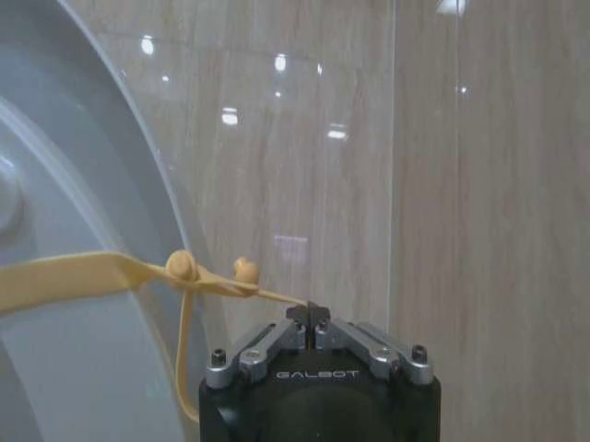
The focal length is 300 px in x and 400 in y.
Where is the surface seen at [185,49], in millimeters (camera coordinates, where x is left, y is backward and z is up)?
(259, -678, 301)

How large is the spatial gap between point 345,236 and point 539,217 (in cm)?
38.2

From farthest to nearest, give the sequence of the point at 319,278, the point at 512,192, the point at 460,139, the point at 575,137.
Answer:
1. the point at 319,278
2. the point at 460,139
3. the point at 512,192
4. the point at 575,137

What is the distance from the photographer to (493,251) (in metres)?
0.389

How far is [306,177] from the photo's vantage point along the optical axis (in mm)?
681

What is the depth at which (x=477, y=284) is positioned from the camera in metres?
0.417

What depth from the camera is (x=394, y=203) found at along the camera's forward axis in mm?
693

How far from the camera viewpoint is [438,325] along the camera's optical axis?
1.660 ft

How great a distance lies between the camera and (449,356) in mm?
470

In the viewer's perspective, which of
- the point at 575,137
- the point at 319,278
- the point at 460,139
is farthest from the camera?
the point at 319,278

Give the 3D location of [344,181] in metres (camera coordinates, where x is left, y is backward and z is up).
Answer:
(-0.104, -0.689, 0.074)

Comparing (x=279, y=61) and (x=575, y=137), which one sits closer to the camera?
(x=575, y=137)

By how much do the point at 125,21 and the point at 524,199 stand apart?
0.791m

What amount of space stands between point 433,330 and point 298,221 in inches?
12.34

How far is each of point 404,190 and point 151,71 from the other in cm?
60.1

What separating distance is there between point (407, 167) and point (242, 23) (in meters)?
0.457

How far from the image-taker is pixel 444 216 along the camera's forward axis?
1.657 feet

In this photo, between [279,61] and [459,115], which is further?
[279,61]

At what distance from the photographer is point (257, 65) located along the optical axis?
2.294ft

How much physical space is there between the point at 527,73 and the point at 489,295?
0.687 ft

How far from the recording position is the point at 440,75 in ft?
1.782

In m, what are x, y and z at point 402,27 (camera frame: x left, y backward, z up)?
(-0.250, -0.720, 0.359)

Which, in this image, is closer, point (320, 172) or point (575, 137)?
point (575, 137)
